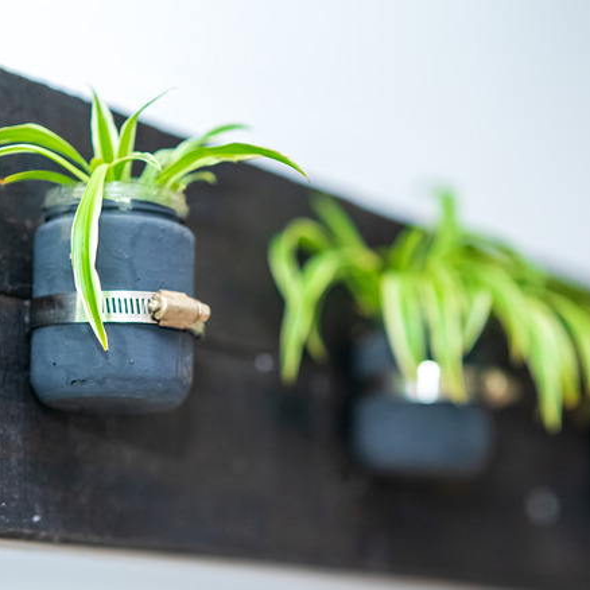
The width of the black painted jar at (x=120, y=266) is 3.2 in.
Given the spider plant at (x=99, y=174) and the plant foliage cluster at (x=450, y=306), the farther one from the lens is the plant foliage cluster.
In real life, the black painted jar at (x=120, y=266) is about 4.7 in long.
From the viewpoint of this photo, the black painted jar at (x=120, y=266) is 33.2 in away.
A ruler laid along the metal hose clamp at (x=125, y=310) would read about 3.6 in.
